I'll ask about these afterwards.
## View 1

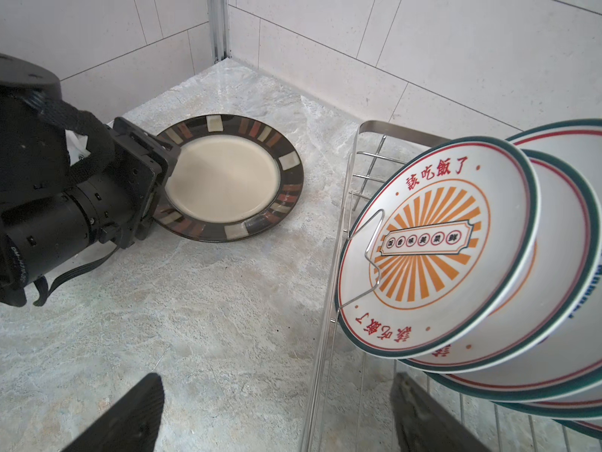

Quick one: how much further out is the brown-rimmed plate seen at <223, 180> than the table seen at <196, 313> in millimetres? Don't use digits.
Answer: Ninety-six millimetres
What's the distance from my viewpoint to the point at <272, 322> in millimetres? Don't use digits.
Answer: Two hundred sixty-seven millimetres
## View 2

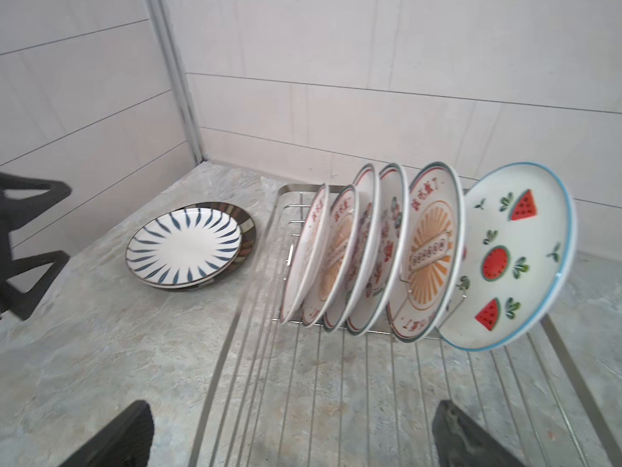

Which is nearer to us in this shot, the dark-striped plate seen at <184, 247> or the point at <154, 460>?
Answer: The point at <154, 460>
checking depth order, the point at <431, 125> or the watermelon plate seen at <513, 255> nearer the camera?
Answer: The watermelon plate seen at <513, 255>
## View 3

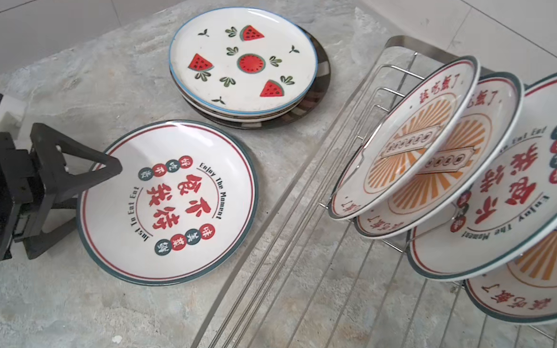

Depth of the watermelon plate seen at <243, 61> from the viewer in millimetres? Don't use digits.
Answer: Four hundred sixty-five millimetres
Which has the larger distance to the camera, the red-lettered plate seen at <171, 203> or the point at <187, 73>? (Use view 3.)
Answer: The point at <187, 73>
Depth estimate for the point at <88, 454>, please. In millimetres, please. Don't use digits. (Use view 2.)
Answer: Sixty-two millimetres
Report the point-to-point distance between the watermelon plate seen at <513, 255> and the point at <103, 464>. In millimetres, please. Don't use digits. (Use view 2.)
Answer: Three hundred sixty-six millimetres
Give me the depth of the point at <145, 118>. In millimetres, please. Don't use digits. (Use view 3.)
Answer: Four hundred thirty-nine millimetres
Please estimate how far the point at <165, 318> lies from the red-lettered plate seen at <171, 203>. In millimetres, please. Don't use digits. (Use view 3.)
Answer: One hundred twenty millimetres
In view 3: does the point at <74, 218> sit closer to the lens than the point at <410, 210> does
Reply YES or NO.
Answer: NO
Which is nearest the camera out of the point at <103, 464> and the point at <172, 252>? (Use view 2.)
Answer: The point at <103, 464>
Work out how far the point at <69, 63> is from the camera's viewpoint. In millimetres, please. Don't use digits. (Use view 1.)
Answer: Three hundred sixty-four millimetres
